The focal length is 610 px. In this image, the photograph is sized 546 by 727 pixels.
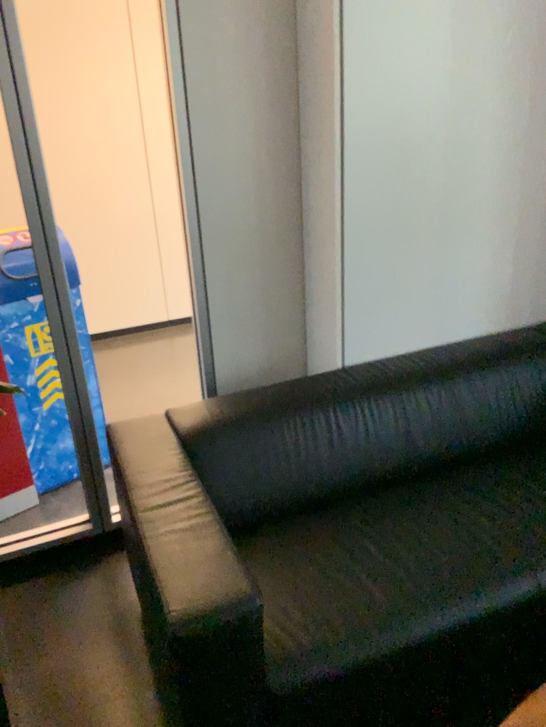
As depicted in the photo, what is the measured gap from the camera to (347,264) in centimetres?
198

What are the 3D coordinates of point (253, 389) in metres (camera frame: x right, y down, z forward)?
(-0.07, 0.12, 2.22)

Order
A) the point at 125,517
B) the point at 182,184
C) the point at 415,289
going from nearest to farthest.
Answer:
the point at 125,517 < the point at 182,184 < the point at 415,289

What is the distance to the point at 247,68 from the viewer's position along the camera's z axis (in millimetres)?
1879

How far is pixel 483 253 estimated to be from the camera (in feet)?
7.11

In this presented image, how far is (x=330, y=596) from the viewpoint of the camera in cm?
145

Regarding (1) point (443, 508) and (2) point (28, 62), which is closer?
(1) point (443, 508)

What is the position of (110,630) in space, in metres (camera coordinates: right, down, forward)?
(-0.50, 0.86, 1.91)

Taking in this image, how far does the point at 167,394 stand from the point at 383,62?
2228 millimetres

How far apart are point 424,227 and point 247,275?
616 mm

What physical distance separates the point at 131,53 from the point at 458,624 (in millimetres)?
3624

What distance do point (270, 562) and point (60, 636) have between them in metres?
0.81

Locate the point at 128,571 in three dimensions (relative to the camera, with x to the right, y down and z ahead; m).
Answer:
(-0.45, 0.67, 1.90)

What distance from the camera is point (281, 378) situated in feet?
7.59

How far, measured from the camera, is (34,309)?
2.37 metres

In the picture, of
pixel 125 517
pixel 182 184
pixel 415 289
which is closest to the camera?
pixel 125 517

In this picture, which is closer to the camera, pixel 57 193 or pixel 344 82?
pixel 344 82

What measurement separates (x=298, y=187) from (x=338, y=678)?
4.90 ft

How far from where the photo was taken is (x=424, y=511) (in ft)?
5.75

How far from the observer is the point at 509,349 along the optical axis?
7.32ft

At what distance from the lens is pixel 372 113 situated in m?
1.82

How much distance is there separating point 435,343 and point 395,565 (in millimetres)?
936

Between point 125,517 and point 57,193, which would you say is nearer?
point 125,517
